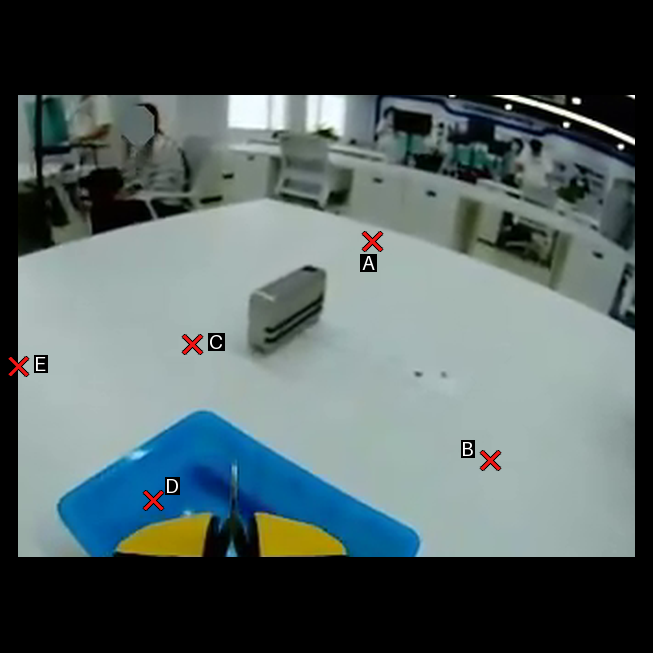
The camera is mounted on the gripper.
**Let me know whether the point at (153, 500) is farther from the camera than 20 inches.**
No.

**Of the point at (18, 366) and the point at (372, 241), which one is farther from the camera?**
The point at (372, 241).

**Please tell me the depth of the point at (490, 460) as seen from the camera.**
12.7 inches.

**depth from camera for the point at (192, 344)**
15.9 inches.

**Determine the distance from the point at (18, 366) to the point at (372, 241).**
28.9 inches.

